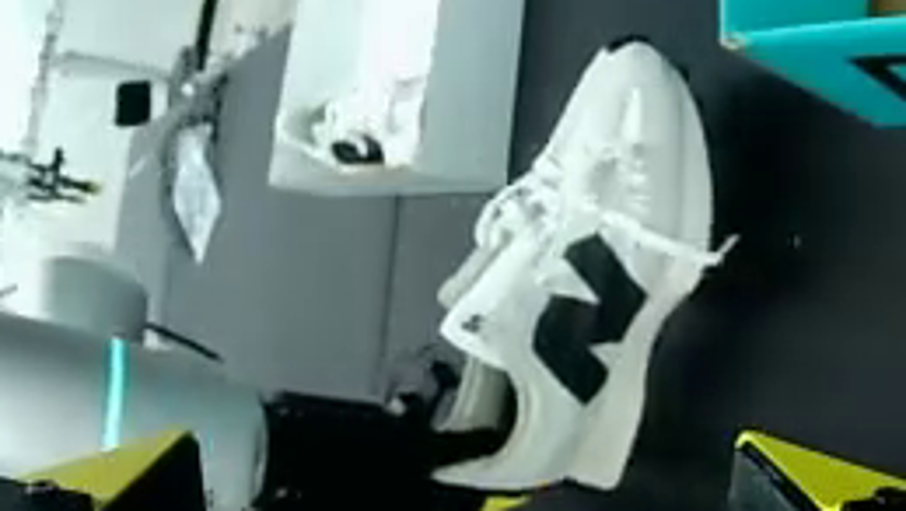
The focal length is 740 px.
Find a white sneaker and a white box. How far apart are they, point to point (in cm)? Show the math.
White sneaker: at (592, 250), depth ≈ 40.4 cm
White box: at (439, 33), depth ≈ 65.1 cm
Difference across the image ≈ 19.6 cm
Depth difference = 65.1 - 40.4 = 24.7 cm
Total distance = √(difference across the image² + depth difference²) = √(19.6² + 24.7²) = 31.5 cm
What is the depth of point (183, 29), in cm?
480.7
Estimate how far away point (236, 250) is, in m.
1.357
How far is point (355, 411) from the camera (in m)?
0.403
